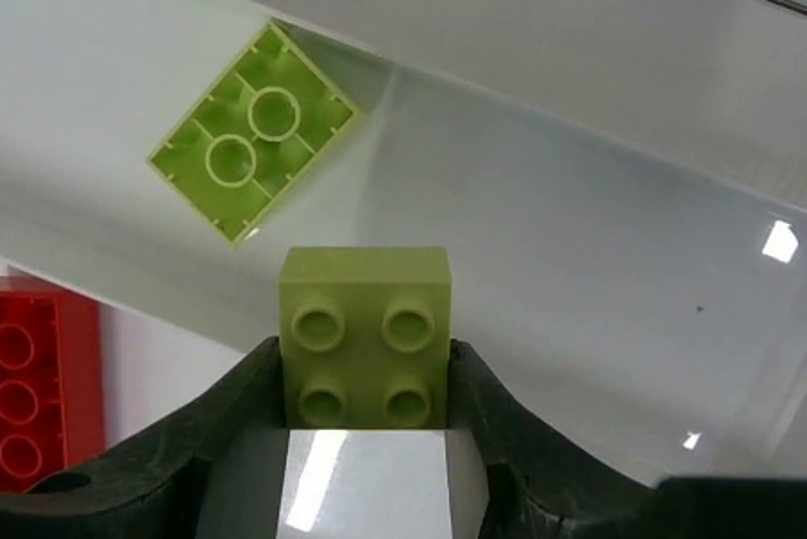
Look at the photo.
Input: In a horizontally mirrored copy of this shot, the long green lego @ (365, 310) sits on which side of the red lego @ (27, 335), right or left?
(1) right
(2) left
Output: (2)
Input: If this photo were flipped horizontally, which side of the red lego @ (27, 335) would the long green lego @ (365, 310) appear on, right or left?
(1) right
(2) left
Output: (2)
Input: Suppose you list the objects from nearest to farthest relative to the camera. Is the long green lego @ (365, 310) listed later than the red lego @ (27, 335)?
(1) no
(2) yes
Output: (1)
